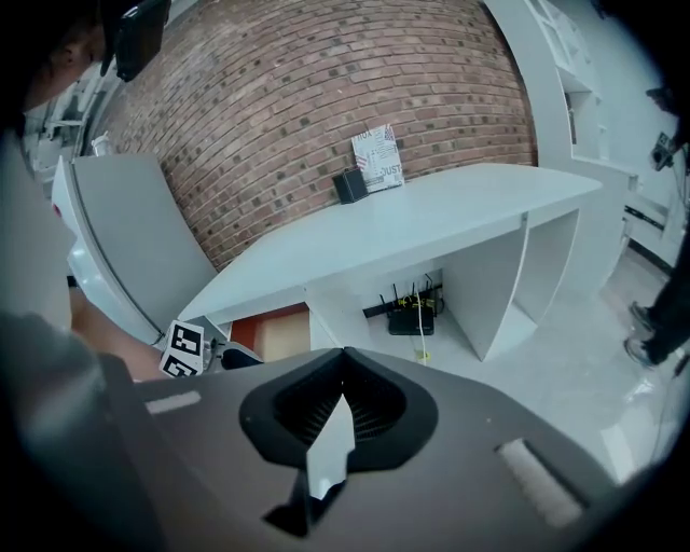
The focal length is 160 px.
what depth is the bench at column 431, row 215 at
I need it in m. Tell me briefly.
The camera is separated from the bench at column 431, row 215 by 0.257 m.
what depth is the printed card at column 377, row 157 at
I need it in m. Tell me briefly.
The camera is separated from the printed card at column 377, row 157 by 0.566 m.
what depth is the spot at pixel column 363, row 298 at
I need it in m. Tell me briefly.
The camera is separated from the spot at pixel column 363, row 298 by 0.944 m.
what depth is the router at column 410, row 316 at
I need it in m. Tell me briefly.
The camera is separated from the router at column 410, row 316 by 0.910 m.
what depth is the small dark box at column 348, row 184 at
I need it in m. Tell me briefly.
The camera is separated from the small dark box at column 348, row 184 by 0.561 m.
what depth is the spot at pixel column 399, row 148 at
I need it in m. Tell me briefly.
The camera is separated from the spot at pixel column 399, row 148 by 0.624 m.
